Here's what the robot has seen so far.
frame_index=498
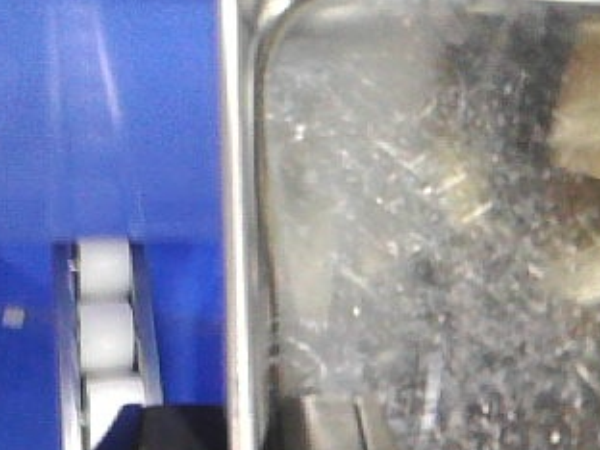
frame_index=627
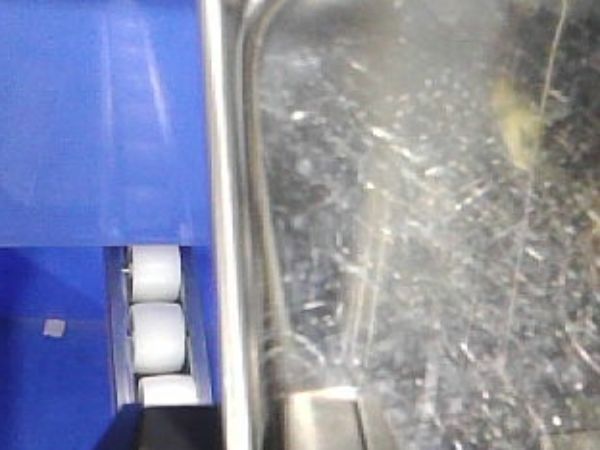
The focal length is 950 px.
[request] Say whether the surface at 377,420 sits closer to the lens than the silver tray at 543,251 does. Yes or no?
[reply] Yes
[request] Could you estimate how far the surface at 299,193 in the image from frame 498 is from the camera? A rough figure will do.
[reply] 15 centimeters
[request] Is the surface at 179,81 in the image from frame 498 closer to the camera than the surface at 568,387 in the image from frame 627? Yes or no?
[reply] No
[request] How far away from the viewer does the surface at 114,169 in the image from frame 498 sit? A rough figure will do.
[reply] 37 centimeters
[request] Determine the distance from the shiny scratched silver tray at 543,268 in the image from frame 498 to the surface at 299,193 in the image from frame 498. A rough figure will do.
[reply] 4 centimeters
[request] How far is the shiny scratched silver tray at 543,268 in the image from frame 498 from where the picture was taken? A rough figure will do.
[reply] 16 centimeters
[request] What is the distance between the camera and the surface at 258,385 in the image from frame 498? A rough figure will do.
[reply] 11 centimeters
